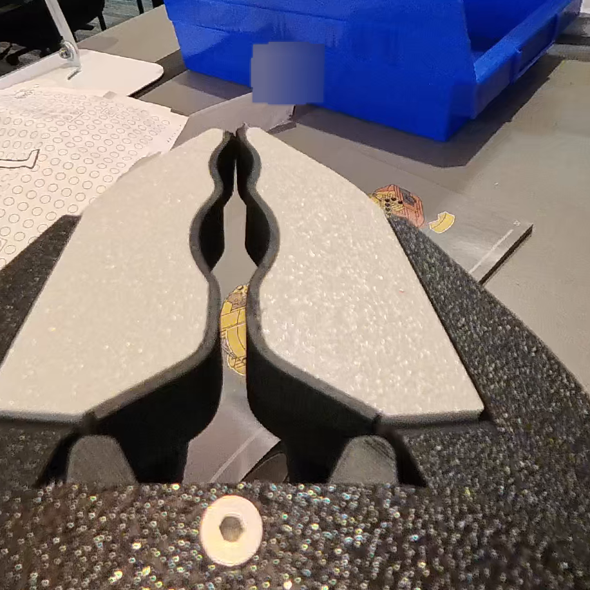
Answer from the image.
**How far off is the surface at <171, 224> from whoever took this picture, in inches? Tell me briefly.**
The range from the camera to the surface at <171, 224> is 3.6 in.

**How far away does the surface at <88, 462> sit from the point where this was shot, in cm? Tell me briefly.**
The estimated depth of the surface at <88, 462> from the camera is 6.1 cm.

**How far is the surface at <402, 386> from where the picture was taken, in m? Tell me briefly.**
The surface at <402, 386> lies at roughly 0.073 m from the camera.

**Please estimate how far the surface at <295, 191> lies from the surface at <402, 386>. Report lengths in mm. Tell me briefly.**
The estimated distance from the surface at <402, 386> to the surface at <295, 191> is 44 mm.

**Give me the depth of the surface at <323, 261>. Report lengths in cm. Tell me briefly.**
In camera coordinates, the surface at <323, 261> has a depth of 8.7 cm.

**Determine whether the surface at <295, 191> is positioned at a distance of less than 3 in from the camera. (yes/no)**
No

